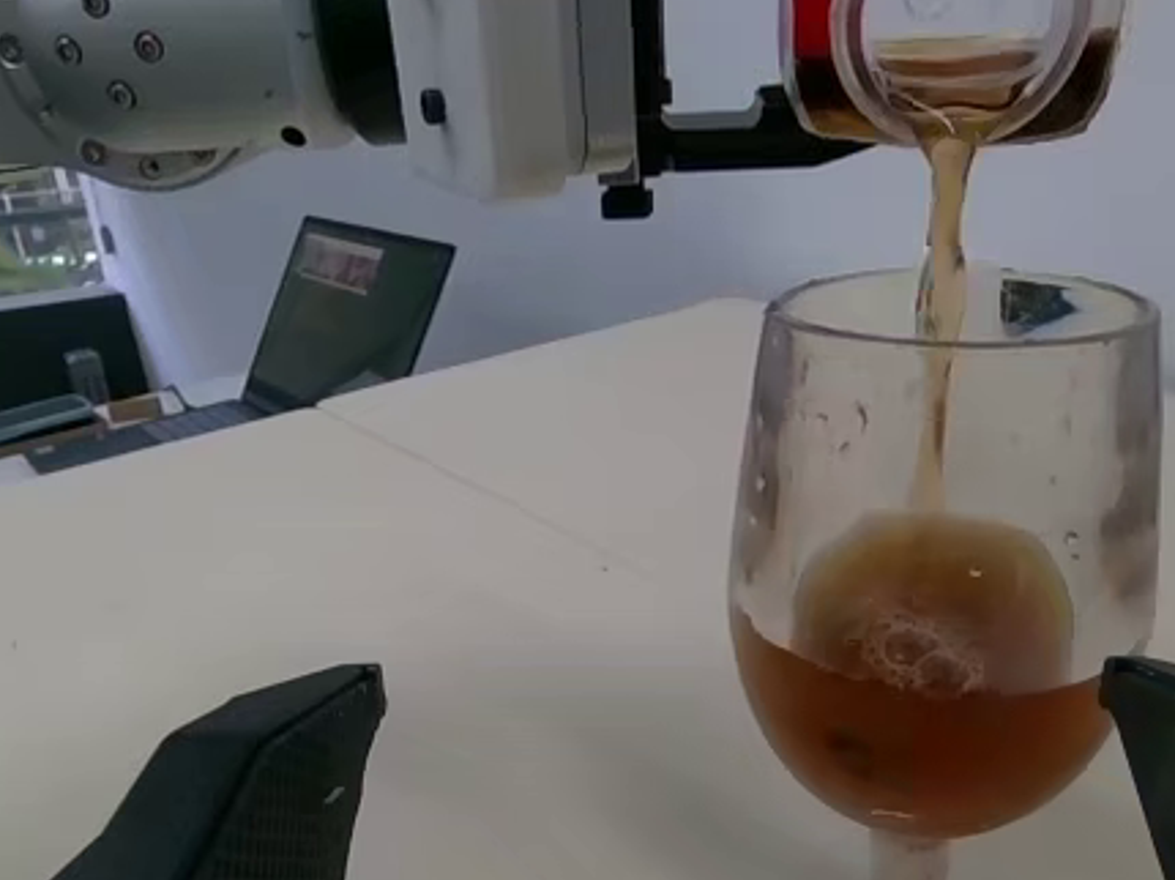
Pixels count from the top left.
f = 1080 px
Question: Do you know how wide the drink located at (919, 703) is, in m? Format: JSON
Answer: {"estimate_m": 0.053}

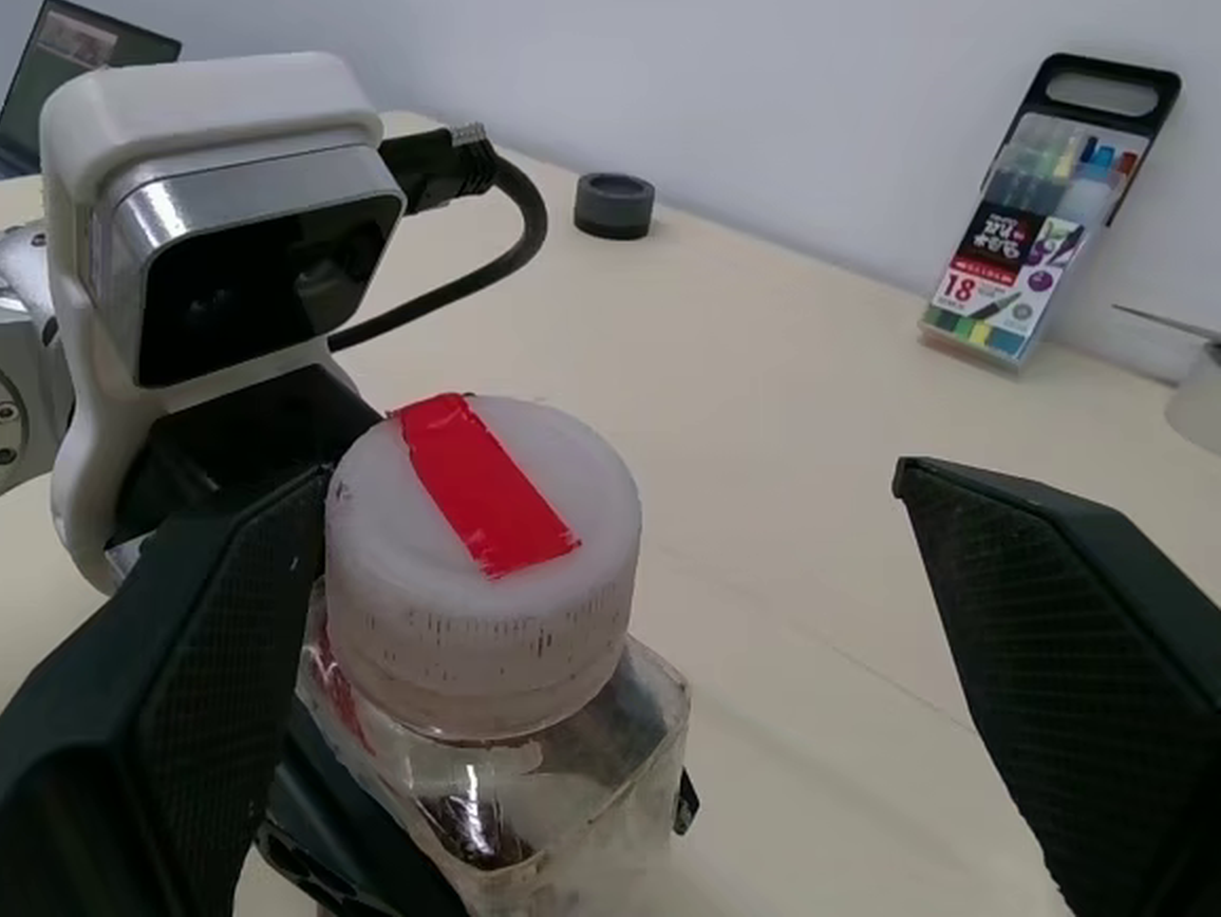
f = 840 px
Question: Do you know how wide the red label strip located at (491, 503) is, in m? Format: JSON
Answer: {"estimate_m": 0.011}

